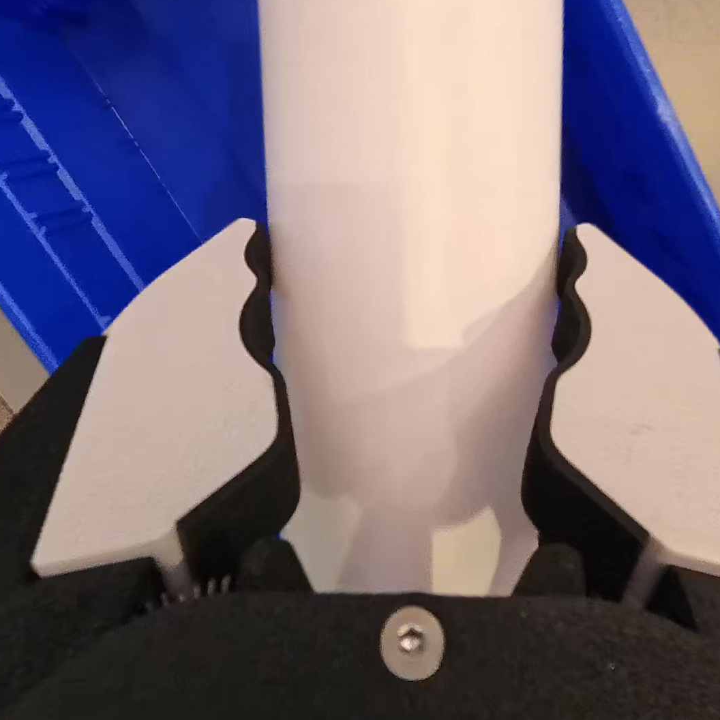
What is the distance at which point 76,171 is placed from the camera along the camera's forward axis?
23.3cm

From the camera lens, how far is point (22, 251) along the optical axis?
0.678 feet

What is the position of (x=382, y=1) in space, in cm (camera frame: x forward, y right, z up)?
(8.7, 0.4, 6.4)

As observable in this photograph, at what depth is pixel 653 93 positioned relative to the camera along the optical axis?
0.405 feet

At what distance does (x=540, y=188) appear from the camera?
0.10 meters

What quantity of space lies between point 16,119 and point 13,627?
0.727ft

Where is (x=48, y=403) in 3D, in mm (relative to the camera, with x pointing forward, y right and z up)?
(84, -43, -5)

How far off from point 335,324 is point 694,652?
0.08 meters

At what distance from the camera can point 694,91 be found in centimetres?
20.0

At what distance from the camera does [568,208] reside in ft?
0.77

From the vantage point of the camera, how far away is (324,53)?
94 mm

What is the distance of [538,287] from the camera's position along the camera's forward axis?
0.369 ft

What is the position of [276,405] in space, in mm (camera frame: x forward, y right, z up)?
(81, -11, -5)

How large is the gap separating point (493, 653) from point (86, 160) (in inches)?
10.01

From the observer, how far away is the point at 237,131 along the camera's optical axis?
253mm
